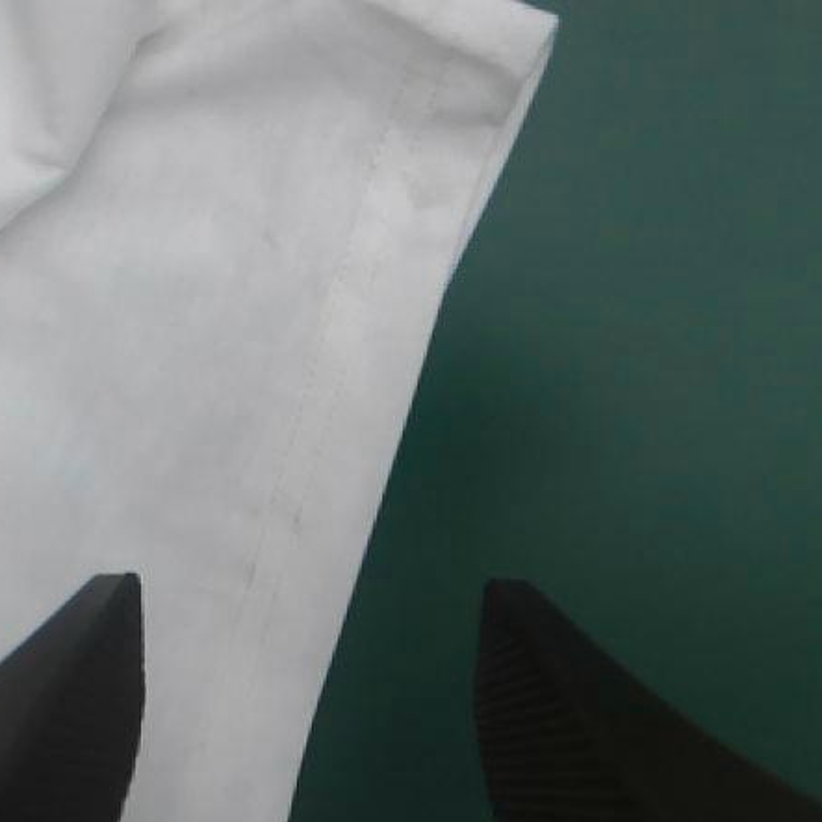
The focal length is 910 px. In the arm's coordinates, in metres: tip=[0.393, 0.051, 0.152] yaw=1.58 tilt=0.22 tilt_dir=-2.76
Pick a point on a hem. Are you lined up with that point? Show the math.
Hem: pixel (342, 370)
Where the gripper would land: (333, 504)
Offset right in the image: about 0.001 m
Offset up in the image: about 0.028 m
Image right, in the arm's axes = (cos(yaw), sin(yaw)) = (cos(1.58), sin(1.58)) = (-0.009, 1.000)
Image up, in the arm's axes = (-sin(yaw), cos(yaw)) = (-1.000, -0.009)
Move = offset right * image right + offset up * image up = 0.001 * (-0.009, 1.000) + 0.028 * (-1.000, -0.009) = (-0.028, 0.001) m
Goal = tip + move = (0.393, 0.051) + (-0.028, 0.001) = (0.365, 0.052) m
Distance to move = sqrt((-0.028)^2 + 0.001^2) = 0.028 m
Lined up (within 0.02 m)? 0.028 >= 0.02, so no
